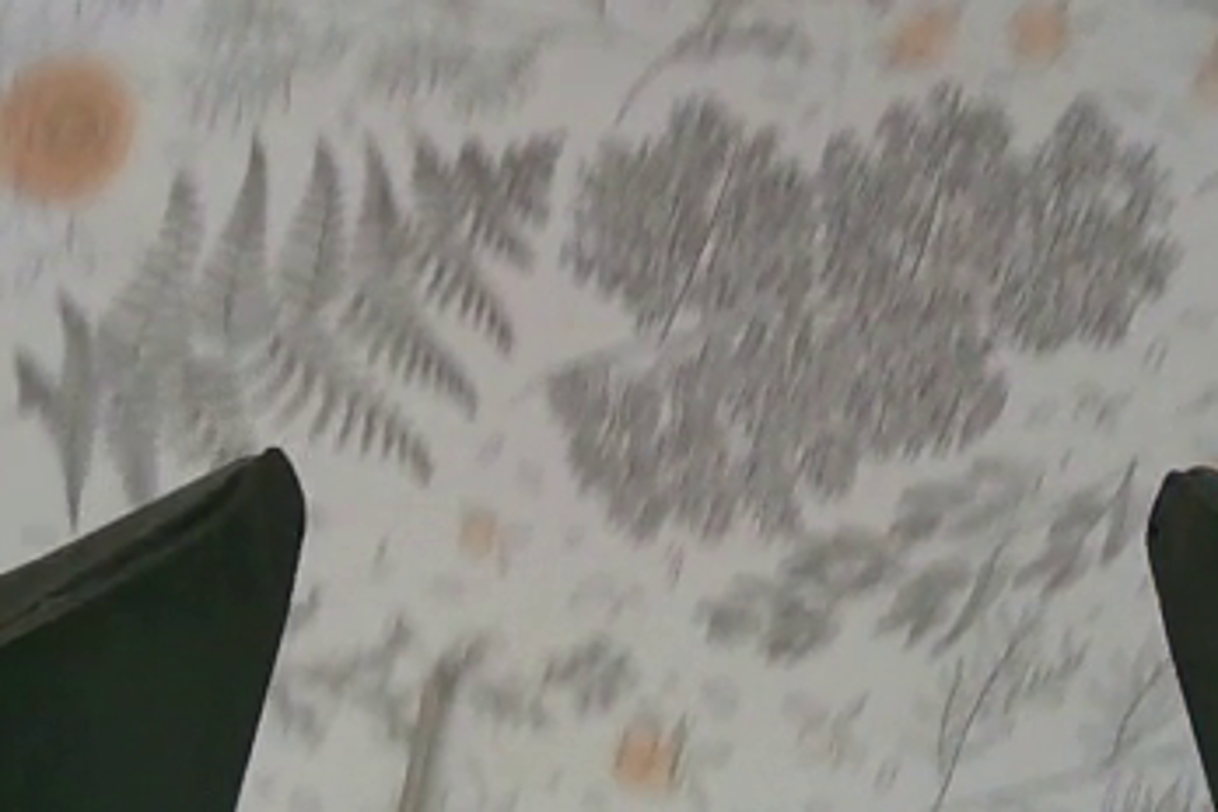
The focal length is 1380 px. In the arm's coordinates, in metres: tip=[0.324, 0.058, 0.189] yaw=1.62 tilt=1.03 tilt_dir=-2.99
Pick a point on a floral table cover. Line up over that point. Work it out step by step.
Floral table cover: pixel (747, 40)
Going straight down, the gripper lands at: (863, 516)
Gap right in the image ~ -0.027 m
Gap up in the image ~ 0.116 m
Image right, in the arm's axes = (cos(yaw), sin(yaw)) = (cos(1.62), sin(1.62)) = (-0.049, 0.999)
Image up, in the arm's axes = (-sin(yaw), cos(yaw)) = (-0.999, -0.049)
Move = gap right * image right + gap up * image up = -0.027 * (-0.049, 0.999) + 0.116 * (-0.999, -0.049) = (-0.115, -0.033) m
Target = tip + move = (0.324, 0.058) + (-0.115, -0.033) = (0.209, 0.025) m
Distance to move = sqrt((-0.115)**2 + (-0.033)**2) = 0.120 m
Lined up already (within 0.02 m)? 0.120 >= 0.02, so no
